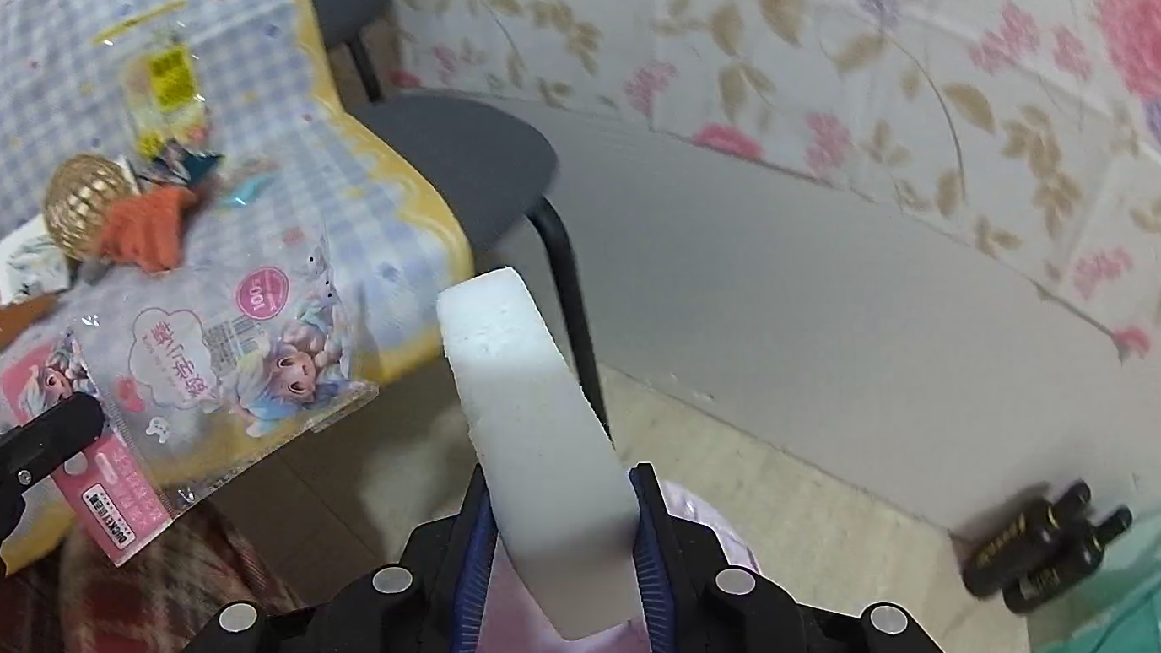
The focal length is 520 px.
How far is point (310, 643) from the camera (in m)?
0.065
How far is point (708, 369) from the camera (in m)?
0.696
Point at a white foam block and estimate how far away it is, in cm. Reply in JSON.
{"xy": [566, 510], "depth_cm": 10.4}
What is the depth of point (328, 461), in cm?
74.2
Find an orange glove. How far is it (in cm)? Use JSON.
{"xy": [140, 233], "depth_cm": 28.4}
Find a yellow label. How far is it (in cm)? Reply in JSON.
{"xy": [173, 80], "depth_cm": 38.9}
